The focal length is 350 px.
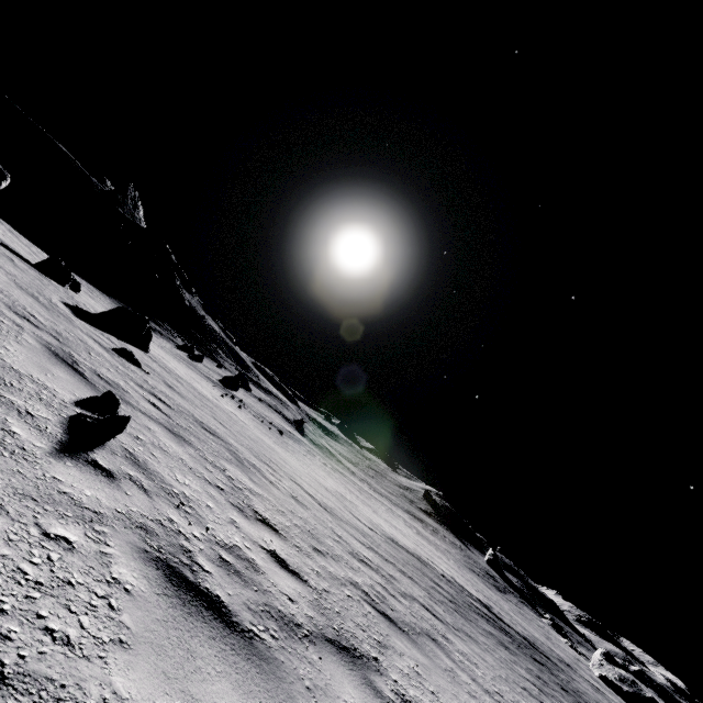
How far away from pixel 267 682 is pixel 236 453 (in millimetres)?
6959

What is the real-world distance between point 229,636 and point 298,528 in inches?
168

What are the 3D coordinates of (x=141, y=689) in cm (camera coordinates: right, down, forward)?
(-86, 138, 144)

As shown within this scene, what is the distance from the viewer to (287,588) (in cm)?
350

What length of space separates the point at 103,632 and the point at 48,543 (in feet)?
1.83

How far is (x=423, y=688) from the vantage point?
3.81 metres

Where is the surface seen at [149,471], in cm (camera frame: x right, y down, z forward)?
(-205, 122, 357)

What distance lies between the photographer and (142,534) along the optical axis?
2.46 m

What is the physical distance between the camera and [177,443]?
212 inches

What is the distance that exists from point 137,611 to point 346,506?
1508 cm

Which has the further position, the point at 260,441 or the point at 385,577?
the point at 260,441

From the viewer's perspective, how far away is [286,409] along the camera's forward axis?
5772cm

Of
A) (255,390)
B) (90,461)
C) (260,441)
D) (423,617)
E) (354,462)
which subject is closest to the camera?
(90,461)

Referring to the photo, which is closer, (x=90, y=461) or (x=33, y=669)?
(x=33, y=669)

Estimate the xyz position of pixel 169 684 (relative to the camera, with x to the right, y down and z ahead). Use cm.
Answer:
(-81, 148, 156)

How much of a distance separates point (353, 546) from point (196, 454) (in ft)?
16.8

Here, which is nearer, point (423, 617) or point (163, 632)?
point (163, 632)

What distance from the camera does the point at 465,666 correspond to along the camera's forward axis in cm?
618

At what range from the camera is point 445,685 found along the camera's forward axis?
4.43 m

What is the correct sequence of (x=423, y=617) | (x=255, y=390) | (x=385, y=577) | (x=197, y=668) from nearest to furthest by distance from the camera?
1. (x=197, y=668)
2. (x=423, y=617)
3. (x=385, y=577)
4. (x=255, y=390)

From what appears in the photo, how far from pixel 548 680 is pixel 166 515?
16.2 m

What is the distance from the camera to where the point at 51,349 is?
4898mm

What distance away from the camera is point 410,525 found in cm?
3472
